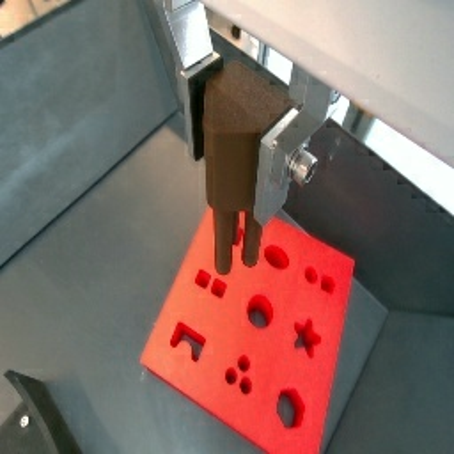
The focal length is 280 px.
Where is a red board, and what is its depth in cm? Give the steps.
Position in the image: (204, 343)
Edge pixels: (170, 290), (334, 363)
Span in pixels = √((334 − 170)² + (363 − 290)²) = 180 px
True span ≈ 23.0 cm
Distance = focal length × true span / span in pixels = 280 × 23.0 / 180 = 35.8 cm
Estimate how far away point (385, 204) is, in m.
0.381
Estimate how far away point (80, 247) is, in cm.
46.5
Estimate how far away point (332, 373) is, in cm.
35.2
